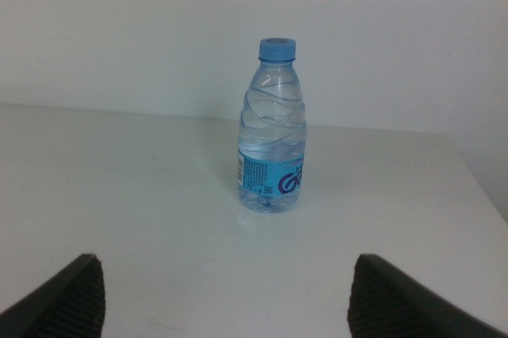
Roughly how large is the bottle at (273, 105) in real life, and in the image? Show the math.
True span ≈ 16.7 cm
Endpoints: (267, 212), (278, 39)
Span in pixels = √((278 - 267)² + (212 - 39)²) = 173 px
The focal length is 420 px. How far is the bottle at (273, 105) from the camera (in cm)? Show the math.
Depth = focal length · true span / span in pixels = 420 · 16.7 / 173 = 40.5 cm
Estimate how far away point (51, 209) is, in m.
0.440
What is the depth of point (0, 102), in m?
0.713
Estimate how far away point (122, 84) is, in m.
0.653
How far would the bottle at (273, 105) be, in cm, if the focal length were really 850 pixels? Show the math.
Depth = focal length · true span / span in pixels = 850 · 16.7 / 173 = 82.1 cm
